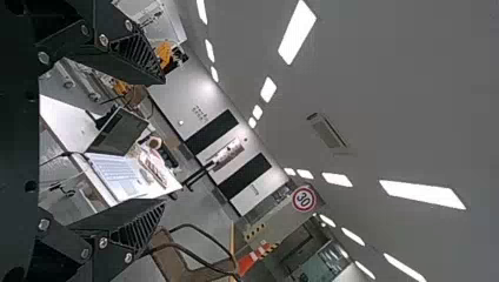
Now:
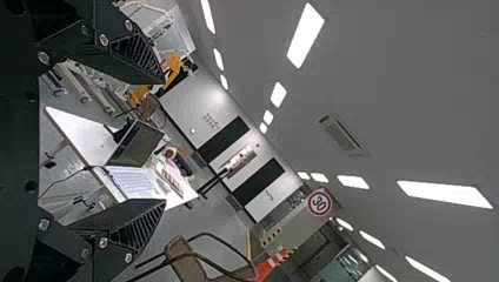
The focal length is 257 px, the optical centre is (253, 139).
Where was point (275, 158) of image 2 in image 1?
[263, 153]
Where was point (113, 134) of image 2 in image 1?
[95, 121]
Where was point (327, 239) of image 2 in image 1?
[310, 234]
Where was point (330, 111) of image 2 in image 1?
[318, 108]
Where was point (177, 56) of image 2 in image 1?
[167, 46]
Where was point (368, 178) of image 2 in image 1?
[352, 176]
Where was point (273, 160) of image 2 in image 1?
[260, 155]
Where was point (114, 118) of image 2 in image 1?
[99, 104]
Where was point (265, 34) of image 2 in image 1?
[257, 28]
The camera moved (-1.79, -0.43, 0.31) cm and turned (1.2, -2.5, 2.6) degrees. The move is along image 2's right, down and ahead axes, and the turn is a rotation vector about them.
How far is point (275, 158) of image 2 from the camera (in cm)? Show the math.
Match in image 1: (263, 153)
Lens distortion: small
Without the rotation = (263, 153) rotated by (-1.2, 2.5, -2.6) degrees = (275, 158)
Disparity in x = 275 - 275 = 0 px, too small to triangulate
Depth ~ 1051.6 cm
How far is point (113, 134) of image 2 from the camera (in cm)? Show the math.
Match in image 1: (95, 121)
Lens distortion: small
Without the rotation = (95, 121) rotated by (-1.2, 2.5, -2.6) degrees = (110, 134)
Disparity in x = 110 - 113 = -3 px, too small to triangulate
Depth ~ 140.5 cm
